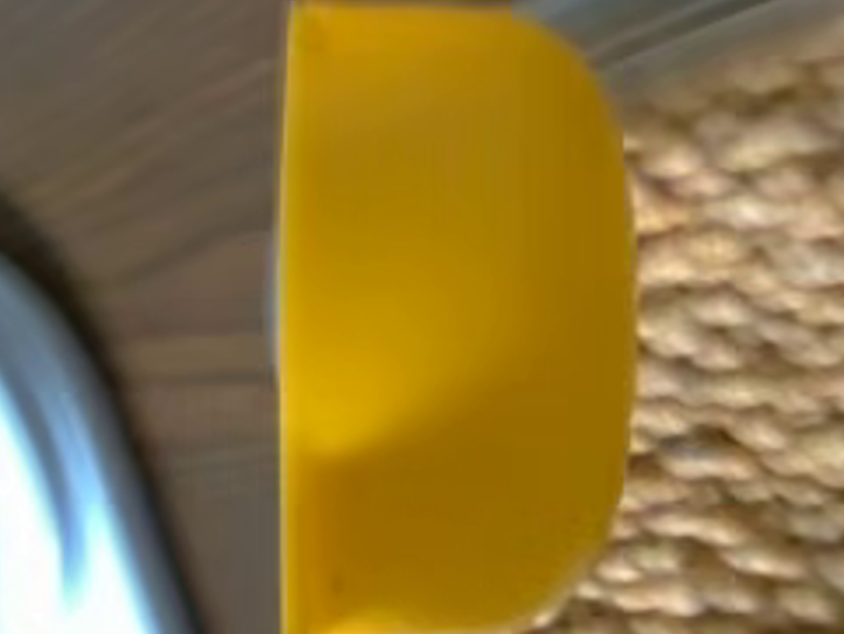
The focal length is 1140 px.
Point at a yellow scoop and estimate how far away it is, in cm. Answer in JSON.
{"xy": [453, 201], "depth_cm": 9.9}
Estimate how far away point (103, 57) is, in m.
0.312
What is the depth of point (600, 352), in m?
0.099
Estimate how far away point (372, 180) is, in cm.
9.8
